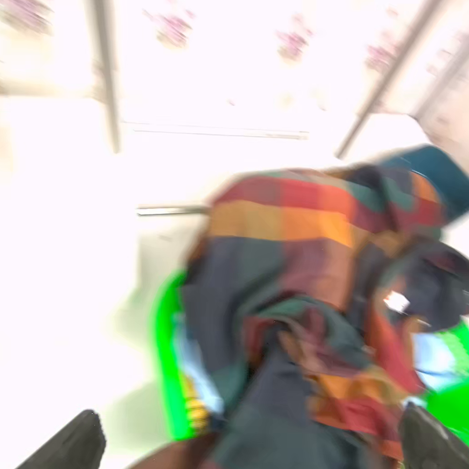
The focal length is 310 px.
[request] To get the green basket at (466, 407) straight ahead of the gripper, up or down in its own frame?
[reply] down
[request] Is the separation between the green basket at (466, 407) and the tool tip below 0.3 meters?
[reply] no
